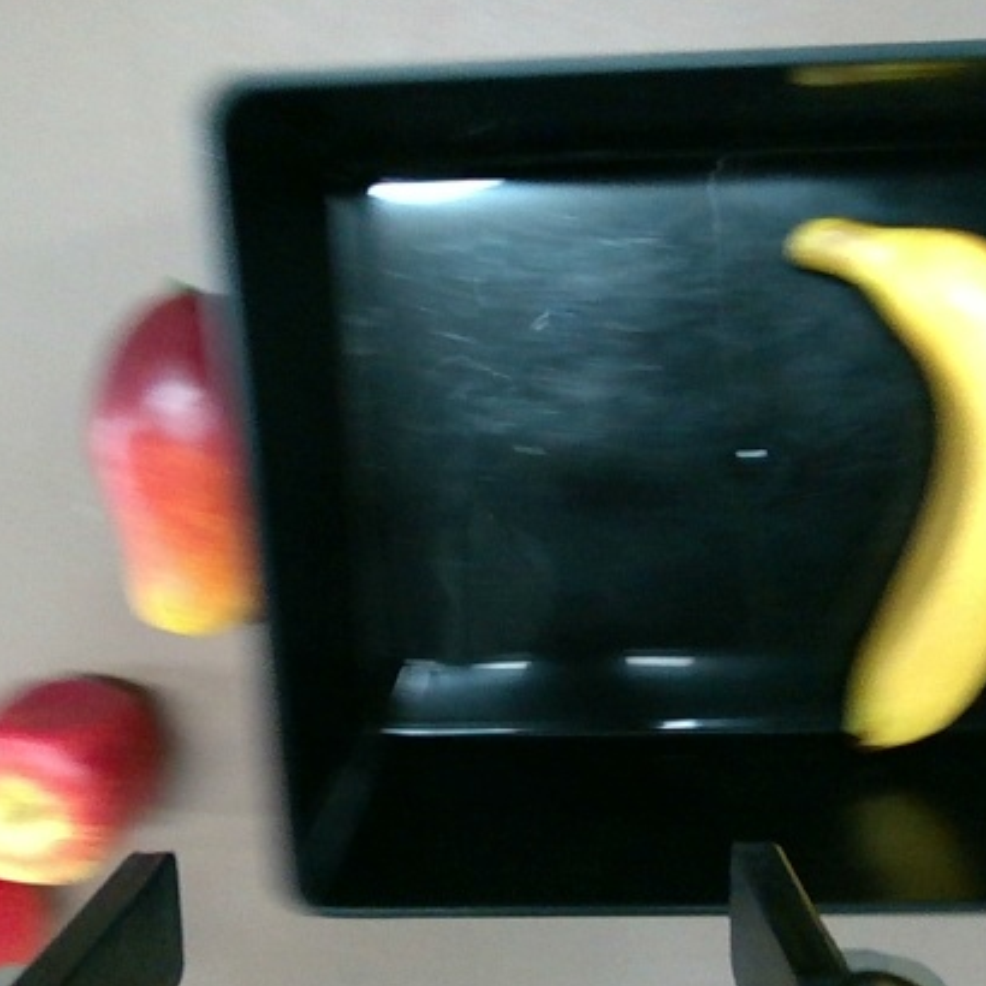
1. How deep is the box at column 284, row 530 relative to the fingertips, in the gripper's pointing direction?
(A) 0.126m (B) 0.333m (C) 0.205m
A
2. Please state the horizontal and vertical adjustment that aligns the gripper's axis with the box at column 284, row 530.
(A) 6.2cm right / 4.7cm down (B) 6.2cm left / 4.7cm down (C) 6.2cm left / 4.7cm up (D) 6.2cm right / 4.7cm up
C
